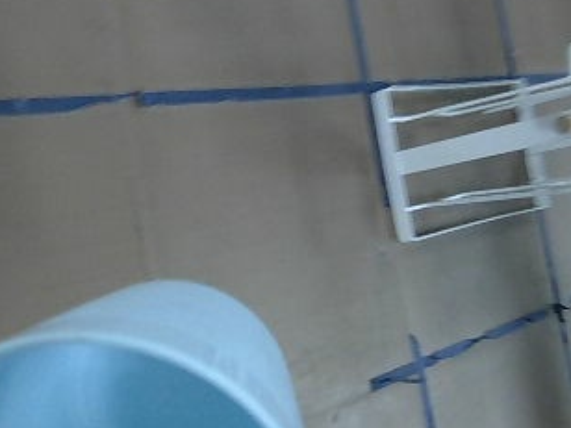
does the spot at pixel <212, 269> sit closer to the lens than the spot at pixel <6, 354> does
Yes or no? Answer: No.
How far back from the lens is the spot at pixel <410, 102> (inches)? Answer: From the lens, the spot at pixel <410, 102> is about 30.5 inches away.
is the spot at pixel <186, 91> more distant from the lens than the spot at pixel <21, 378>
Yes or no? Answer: Yes.
